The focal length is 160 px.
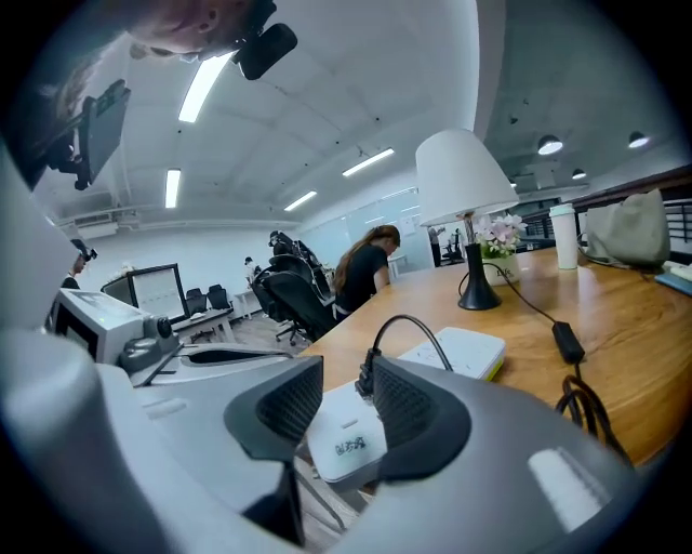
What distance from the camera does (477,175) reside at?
0.638 feet

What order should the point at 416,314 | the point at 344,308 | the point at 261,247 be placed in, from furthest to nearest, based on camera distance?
the point at 261,247 → the point at 344,308 → the point at 416,314

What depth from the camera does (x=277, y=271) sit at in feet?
2.294

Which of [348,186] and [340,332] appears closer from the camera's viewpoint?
[340,332]

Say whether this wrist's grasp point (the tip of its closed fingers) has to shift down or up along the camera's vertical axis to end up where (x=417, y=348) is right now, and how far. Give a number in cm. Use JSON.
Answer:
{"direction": "down", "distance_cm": 3.6}

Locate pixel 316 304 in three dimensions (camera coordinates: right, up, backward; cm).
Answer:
(-10.5, -9.8, -57.5)

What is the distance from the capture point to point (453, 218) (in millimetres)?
287

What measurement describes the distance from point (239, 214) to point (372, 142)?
4.148 metres

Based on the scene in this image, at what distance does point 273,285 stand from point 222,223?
469.6cm

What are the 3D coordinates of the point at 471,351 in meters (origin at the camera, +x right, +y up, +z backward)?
(0.141, -0.083, -0.146)

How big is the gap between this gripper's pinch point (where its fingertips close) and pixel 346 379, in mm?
134

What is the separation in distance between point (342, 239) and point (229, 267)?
3.348 metres

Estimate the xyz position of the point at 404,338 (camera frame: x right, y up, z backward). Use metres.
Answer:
(0.108, -0.110, -0.275)

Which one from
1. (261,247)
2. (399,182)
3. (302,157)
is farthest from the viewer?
(261,247)

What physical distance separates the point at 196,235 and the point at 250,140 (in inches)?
110.72

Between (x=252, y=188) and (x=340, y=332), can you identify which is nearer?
(x=340, y=332)

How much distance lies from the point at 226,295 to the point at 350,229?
12.910ft

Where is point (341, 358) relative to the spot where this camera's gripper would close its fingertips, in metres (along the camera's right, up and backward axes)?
(0.000, -0.086, -0.155)

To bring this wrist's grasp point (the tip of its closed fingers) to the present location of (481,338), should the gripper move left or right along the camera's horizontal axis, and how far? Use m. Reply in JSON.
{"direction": "right", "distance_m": 0.174}

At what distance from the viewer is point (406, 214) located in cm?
386.4

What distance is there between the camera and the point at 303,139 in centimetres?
282.3

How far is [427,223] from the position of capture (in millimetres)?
312

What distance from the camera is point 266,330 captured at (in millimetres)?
2848

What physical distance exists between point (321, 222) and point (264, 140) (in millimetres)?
2930

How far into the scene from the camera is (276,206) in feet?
16.474

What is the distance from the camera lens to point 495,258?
0.333 meters

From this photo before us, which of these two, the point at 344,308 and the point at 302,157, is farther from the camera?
the point at 302,157
